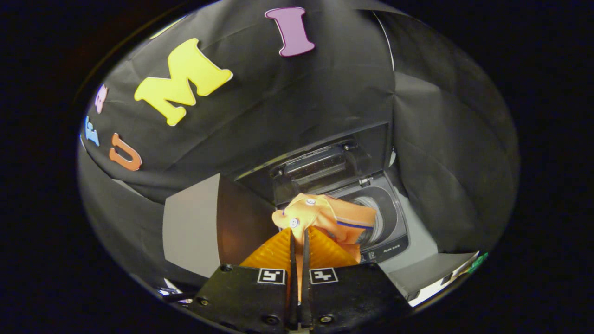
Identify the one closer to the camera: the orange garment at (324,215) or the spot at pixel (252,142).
orange garment at (324,215)

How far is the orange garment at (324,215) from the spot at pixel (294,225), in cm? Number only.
3.4

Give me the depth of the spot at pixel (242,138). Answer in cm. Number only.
63.7

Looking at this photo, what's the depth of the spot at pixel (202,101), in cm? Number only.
39.8

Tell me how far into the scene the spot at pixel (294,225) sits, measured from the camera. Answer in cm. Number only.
14.1

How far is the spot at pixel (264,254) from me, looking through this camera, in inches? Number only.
3.5

